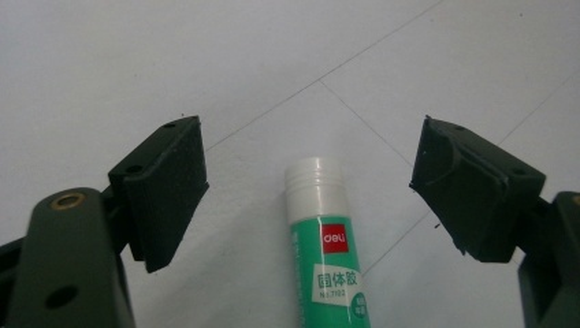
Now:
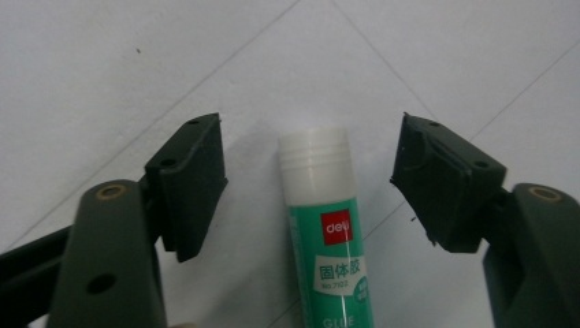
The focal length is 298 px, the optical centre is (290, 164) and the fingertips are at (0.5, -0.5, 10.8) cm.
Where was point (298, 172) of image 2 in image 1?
[298, 192]
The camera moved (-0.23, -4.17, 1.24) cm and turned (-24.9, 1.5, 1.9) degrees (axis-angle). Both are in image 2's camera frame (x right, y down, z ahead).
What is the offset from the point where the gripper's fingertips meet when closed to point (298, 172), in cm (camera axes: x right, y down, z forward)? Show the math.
Same point in image 1: (298, 192)
Lens distortion: small
Without the rotation = (298, 192) rotated by (24.9, -1.5, -1.9) degrees = (289, 58)
Shift in y = 58 − 172 = -114 px
Pixels from centre = 58 − 164 = -106 px
Depth = (focal length × move down − pixels from centre × move ahead) / shift = (298 × (-4.17) − (-106) × 1.24) / (-114) = (-1242.66 − (-131.44)) / (-114) = -1111.22 / (-114) = 9.7 cm
Right of the camera = (x − centre x) × depth / focal length = (298 − 290) × 9.7 / 298 = 0.3 cm
Down from the camera = (y − centre y) × depth / focal length = (172 − 164) × 9.7 / 298 = 0.3 cm
From the fingertips = (right, down, depth) − fingertips = (0.3, 0.3, 9.7) − (0.5, -0.5, 10.8) = (-0.2, 0.8, -1.1) cm
Would closing now pinch that exact spot? yes
